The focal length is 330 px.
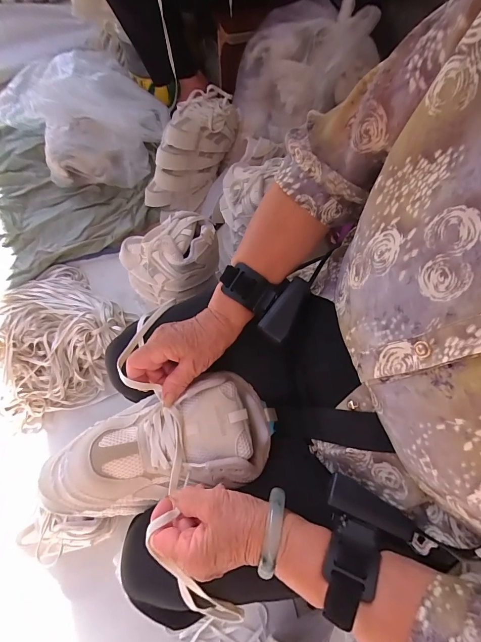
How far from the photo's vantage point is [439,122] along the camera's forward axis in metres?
0.196

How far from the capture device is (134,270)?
0.642 m

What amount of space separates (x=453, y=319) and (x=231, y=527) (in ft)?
0.737

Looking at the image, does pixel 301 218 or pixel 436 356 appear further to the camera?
pixel 301 218

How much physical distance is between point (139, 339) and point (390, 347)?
297 millimetres

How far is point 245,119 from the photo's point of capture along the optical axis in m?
0.926

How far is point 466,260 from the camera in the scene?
0.187 m

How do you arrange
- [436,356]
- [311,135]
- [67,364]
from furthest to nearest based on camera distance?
[67,364] → [311,135] → [436,356]

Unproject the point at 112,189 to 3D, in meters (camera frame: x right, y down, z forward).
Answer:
(-0.387, -0.398, 1.001)

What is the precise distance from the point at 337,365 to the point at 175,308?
23.7 centimetres

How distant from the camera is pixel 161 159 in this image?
769mm

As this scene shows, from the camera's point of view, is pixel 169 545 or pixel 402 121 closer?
pixel 402 121

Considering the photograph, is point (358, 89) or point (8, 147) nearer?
point (358, 89)

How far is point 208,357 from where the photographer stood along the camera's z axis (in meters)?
0.345

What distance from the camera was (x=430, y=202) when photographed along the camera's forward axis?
0.206 metres

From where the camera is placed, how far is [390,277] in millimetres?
225

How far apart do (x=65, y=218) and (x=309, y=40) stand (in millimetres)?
791

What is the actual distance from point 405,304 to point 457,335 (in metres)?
0.040

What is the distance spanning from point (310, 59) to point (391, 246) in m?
0.809

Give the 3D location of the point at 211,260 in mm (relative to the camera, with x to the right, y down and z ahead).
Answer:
(-52, -107, 585)

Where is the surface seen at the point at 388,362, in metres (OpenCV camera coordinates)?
(0.098, 0.027, 0.218)

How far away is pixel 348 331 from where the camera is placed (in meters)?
0.261

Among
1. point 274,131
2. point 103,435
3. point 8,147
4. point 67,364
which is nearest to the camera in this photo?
point 103,435
